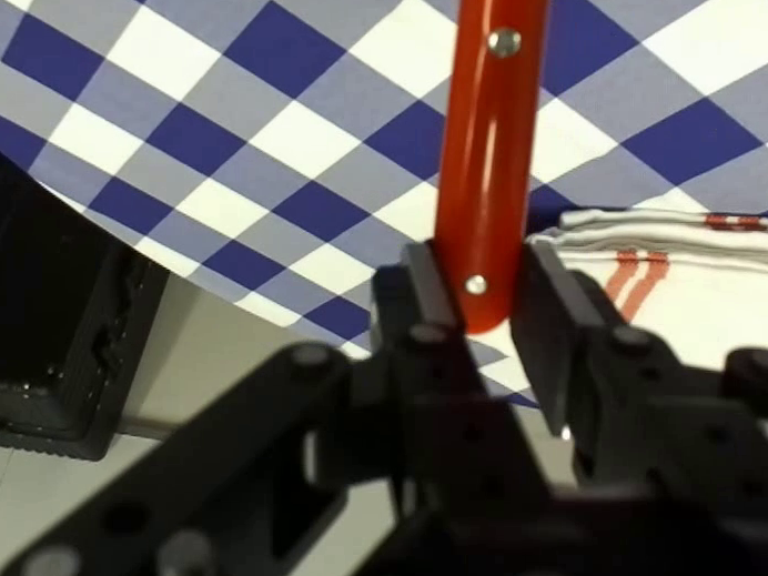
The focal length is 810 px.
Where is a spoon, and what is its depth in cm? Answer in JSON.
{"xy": [498, 121], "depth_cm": 14.9}
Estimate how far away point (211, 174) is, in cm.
43.8
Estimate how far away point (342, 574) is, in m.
1.181
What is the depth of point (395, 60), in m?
0.346
